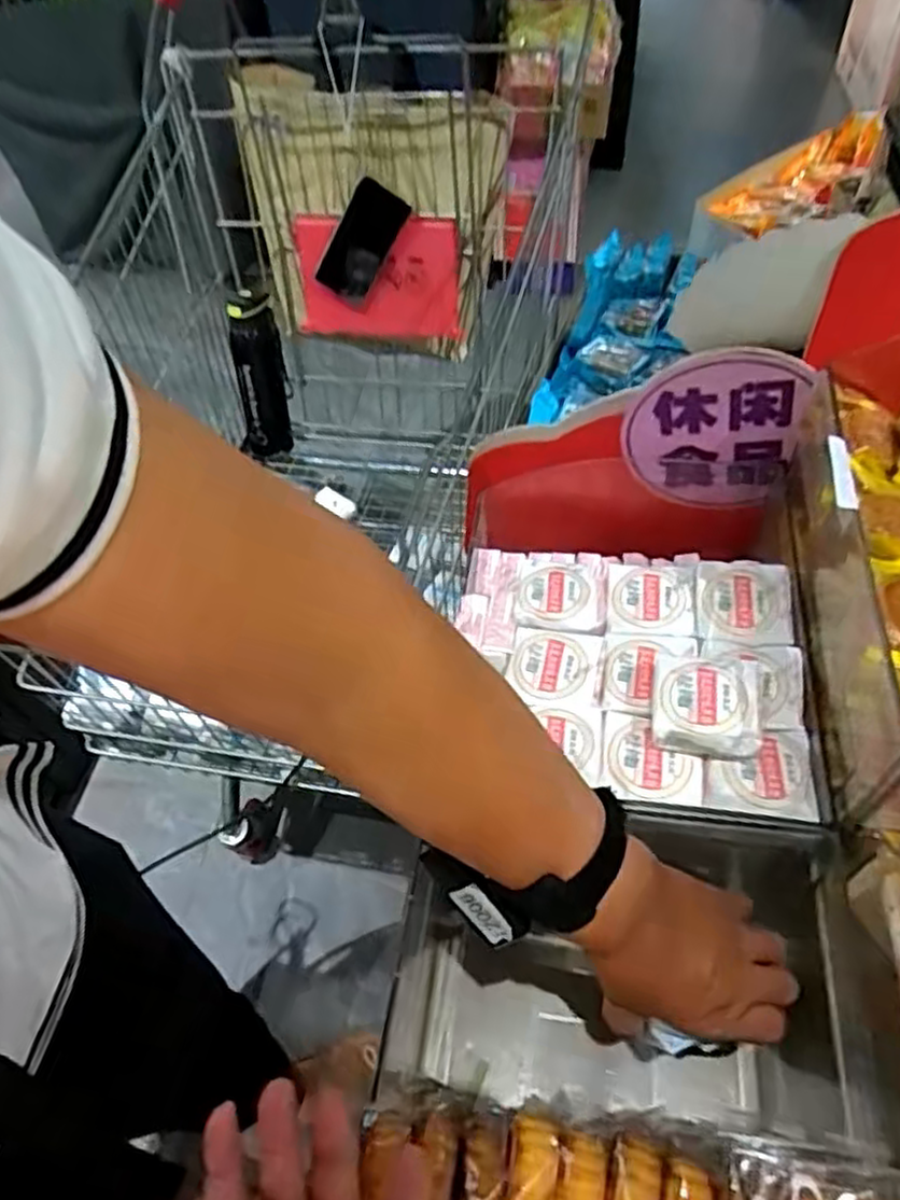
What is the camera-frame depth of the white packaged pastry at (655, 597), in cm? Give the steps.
Edge pixels: (607, 597), (694, 597)
Physical span across the line of sight ~ 6.3 cm
Span in pixels = 694 - 607 = 87 px
Focal length ~ 780 px
Depth = focal length * physical span / span in pixels = 780 * 6.3 / 87 = 56.5 cm
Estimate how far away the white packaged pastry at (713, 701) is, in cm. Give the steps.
Edge pixels: (651, 707), (761, 707)
Physical span across the line of sight ~ 7.0 cm
Span in pixels = 761 - 651 = 110 px
Depth = focal length * physical span / span in pixels = 780 * 7.0 / 110 = 49.6 cm
